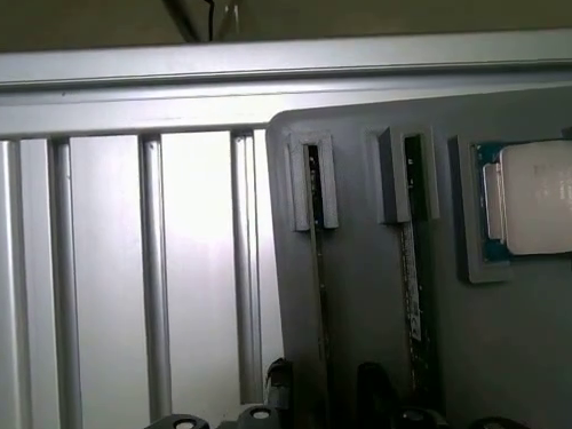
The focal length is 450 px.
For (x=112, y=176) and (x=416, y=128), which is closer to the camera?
(x=416, y=128)

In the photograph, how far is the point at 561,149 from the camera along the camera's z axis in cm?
16.9

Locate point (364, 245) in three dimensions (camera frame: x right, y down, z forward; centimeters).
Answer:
(3.1, 1.2, 17.8)

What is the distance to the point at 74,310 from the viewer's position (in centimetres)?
19.4

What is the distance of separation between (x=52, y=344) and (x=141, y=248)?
2.27 inches

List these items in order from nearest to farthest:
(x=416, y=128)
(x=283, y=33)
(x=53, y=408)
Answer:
(x=416, y=128) < (x=53, y=408) < (x=283, y=33)

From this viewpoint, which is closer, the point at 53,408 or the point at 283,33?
the point at 53,408

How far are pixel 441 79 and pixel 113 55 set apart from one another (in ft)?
0.46

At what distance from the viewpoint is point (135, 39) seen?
3.571 feet

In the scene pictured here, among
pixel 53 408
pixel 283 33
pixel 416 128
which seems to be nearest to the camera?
pixel 416 128

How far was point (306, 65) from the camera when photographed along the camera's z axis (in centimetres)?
19.3

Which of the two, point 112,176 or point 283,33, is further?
point 283,33

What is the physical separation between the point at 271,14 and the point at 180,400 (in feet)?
3.41

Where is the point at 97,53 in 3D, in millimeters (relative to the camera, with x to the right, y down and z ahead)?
(-80, -68, 193)

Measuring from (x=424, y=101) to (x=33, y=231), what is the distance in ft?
0.57

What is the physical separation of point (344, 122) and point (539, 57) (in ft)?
0.29

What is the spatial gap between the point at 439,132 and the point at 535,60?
0.06 metres

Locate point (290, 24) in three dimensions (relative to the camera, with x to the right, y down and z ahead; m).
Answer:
(0.009, -0.441, 1.072)

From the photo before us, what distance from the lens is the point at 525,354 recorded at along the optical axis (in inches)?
7.00

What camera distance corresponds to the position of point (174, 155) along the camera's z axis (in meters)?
0.20

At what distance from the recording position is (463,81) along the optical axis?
7.69 inches

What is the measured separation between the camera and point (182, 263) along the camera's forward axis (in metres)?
0.19

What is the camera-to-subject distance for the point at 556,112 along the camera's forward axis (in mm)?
180
